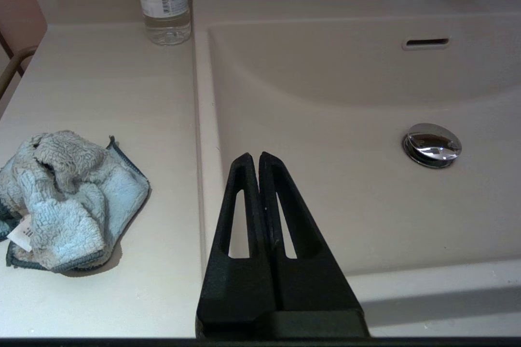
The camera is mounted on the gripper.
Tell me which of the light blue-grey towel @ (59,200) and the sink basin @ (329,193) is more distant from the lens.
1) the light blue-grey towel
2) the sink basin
2
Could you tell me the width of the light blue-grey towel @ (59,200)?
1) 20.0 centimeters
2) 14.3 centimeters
2
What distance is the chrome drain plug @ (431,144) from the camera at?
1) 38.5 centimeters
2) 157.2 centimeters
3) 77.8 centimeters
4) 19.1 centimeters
1
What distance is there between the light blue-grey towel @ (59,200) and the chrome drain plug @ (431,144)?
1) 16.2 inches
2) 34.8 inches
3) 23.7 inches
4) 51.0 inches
1
